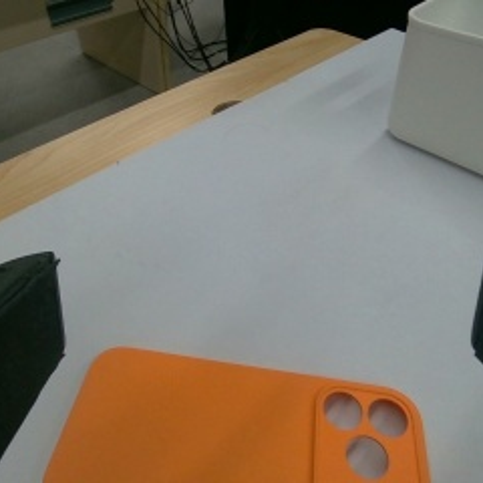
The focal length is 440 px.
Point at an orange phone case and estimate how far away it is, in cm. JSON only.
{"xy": [182, 417], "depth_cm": 18.9}
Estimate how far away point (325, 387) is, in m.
0.20
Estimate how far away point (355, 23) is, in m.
1.05
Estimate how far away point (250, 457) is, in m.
0.18
